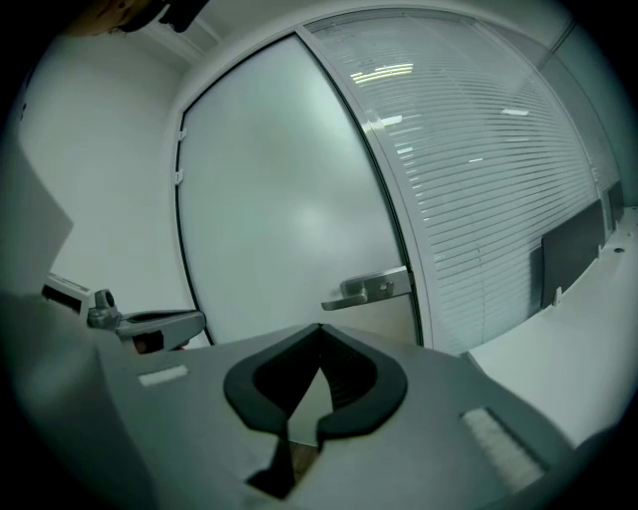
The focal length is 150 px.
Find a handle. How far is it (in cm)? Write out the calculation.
Pixel: (366, 289)
Edge pixels: (362, 276), (368, 302)
Span in the image = √((368 − 362)² + (302 − 276)²) = 27 px
Physical span ≈ 6.5 cm
Depth = focal length × physical span ÷ span in the image = 150 × 6.5 ÷ 27 = 36.1 cm
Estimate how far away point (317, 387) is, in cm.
44.5
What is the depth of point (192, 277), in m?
0.577
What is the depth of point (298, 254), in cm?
41.7
